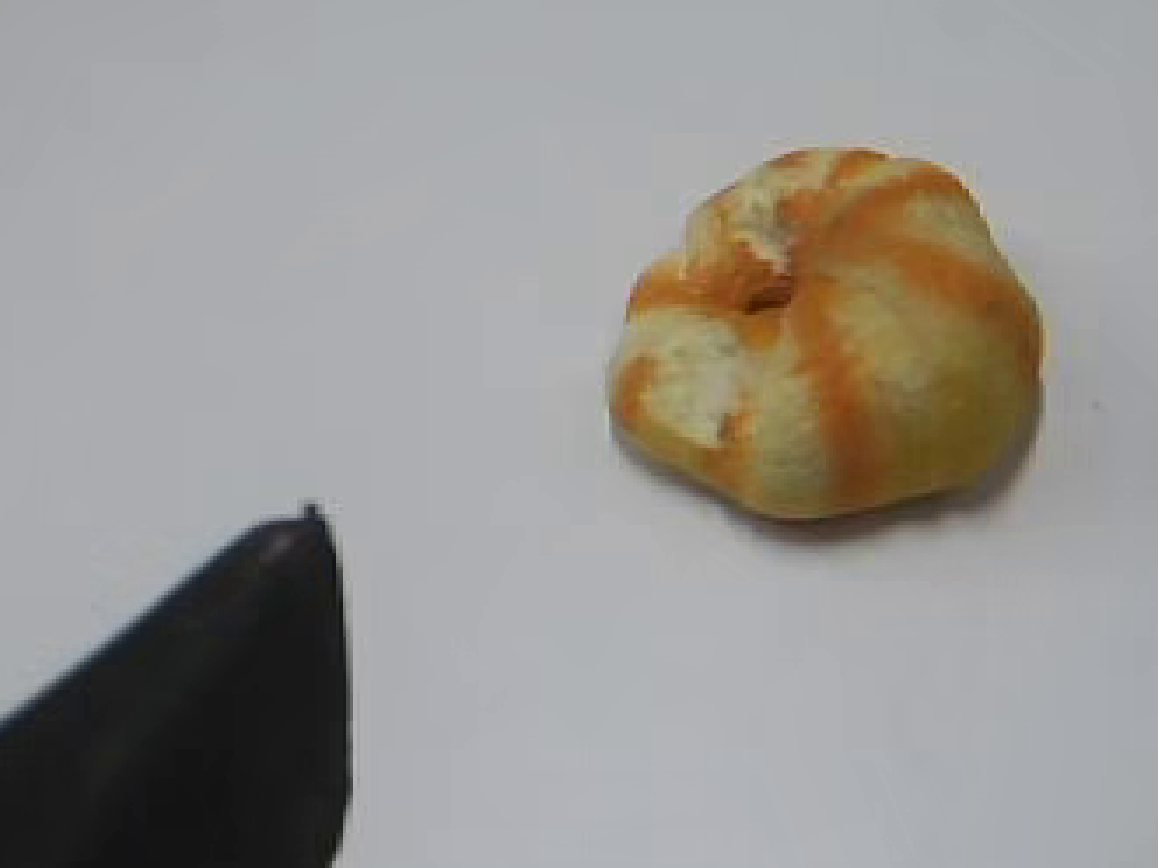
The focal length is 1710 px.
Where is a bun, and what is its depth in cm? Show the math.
Position in the image: (827, 334)
Edges: (624, 336), (1044, 336)
Span in pixels = 1044 - 624 = 420 px
Actual span ≈ 10.3 cm
Depth = focal length · actual span / span in pixels = 1710 · 10.3 / 420 = 41.9 cm
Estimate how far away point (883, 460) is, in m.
0.396
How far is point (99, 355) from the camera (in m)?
0.454
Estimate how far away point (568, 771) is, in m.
0.373
